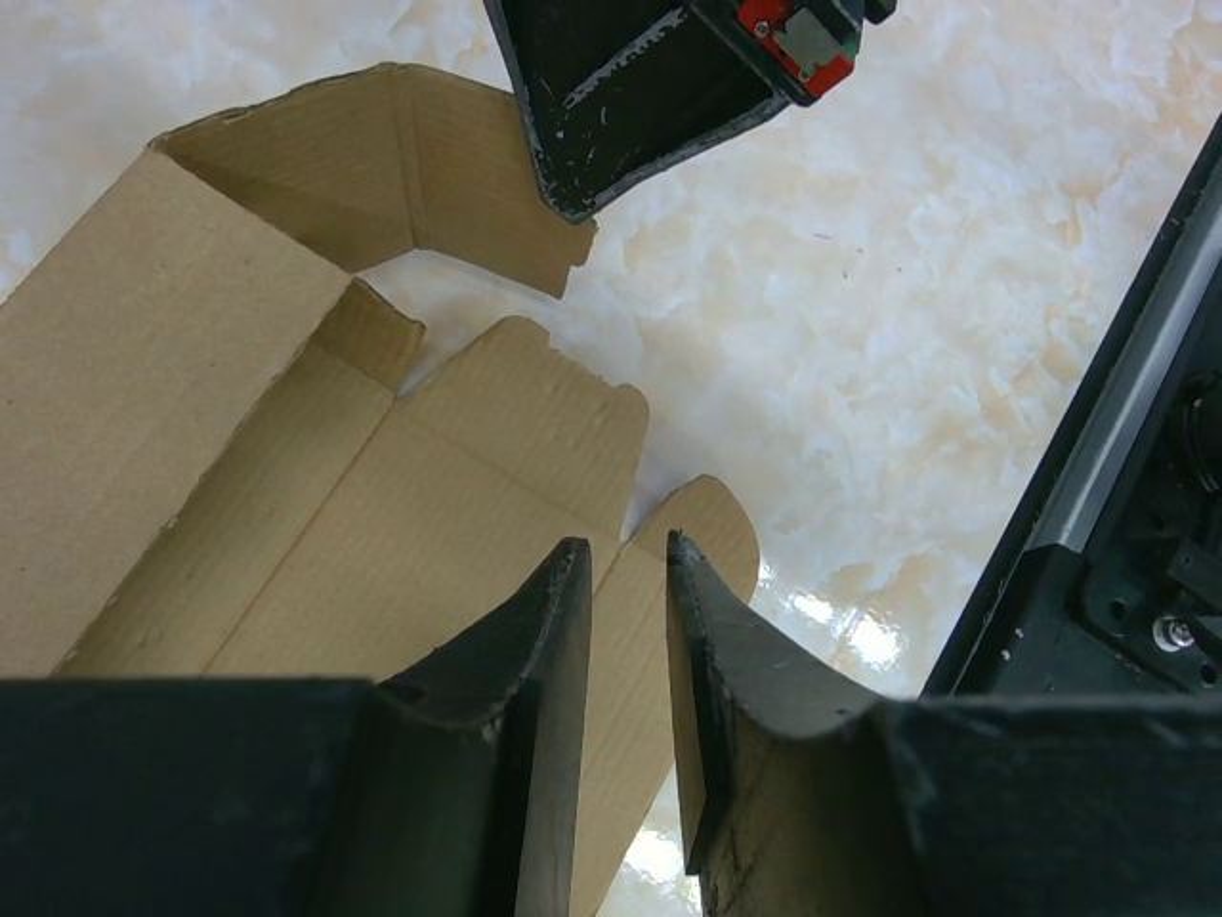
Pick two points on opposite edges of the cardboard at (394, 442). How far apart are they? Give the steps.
Actual size: about 20.7 cm
Edge pixels: (22, 287), (749, 591)
Size in pixels = sqrt((749 - 22)^2 + (591 - 287)^2) = 788 px
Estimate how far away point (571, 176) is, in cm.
17.5
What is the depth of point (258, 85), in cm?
27.1
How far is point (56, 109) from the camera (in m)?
0.257
